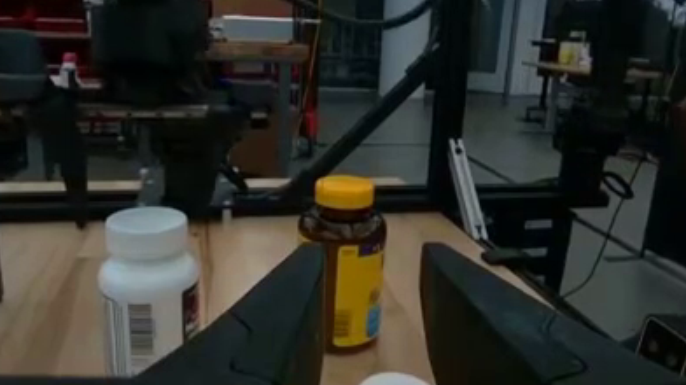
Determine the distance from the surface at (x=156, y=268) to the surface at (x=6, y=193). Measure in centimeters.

Approx. 54.6 centimeters.

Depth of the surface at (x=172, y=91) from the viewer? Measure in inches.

Approx. 14.7 inches.

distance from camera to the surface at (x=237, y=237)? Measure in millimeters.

Approx. 703 millimeters.

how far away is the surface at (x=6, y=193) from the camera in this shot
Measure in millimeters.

Approx. 751 millimeters.

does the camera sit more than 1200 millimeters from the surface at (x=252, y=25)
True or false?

True.

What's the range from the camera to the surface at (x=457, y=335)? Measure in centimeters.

Approx. 8.5 centimeters.

